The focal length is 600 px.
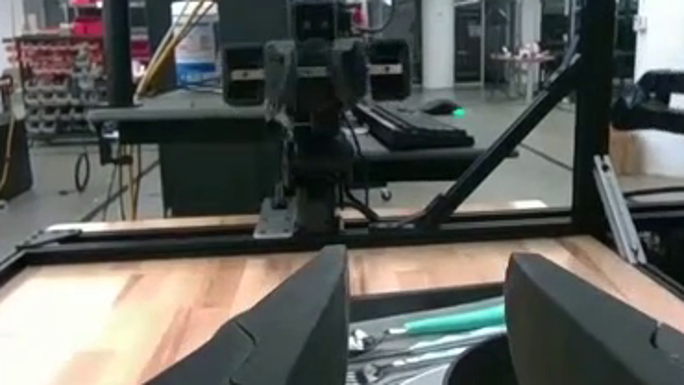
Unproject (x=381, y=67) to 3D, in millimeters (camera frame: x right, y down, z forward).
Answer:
(41, -126, 597)

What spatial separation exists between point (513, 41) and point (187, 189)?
12.704 ft

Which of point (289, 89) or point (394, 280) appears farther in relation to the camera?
point (394, 280)

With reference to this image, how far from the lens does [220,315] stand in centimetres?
62.7

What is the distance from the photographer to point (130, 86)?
121.2 cm

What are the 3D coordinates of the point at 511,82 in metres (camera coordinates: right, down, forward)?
(1.466, -0.953, 5.068)

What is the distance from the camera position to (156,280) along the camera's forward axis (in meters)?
0.724

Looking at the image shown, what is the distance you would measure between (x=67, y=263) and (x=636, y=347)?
0.822 meters

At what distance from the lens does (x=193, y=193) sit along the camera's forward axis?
205.0cm

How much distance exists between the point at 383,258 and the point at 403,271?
0.164ft

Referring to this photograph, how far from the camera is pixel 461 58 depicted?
512.4 cm

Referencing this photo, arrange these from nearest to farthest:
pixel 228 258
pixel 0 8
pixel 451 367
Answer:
pixel 451 367
pixel 228 258
pixel 0 8

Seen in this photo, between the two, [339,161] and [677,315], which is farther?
[339,161]

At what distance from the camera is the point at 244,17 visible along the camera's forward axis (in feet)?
5.241

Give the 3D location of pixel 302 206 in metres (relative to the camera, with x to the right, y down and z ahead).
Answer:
(-0.051, 0.018, 0.797)

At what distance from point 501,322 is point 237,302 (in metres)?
0.281

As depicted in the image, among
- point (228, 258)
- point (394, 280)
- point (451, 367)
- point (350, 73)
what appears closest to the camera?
point (451, 367)

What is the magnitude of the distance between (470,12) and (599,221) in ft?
15.105

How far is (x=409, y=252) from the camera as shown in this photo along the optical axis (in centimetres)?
77.7

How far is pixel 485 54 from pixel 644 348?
5.292 meters

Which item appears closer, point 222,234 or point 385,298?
point 385,298

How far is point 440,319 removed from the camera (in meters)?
0.544

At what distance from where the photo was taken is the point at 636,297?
61.5 centimetres
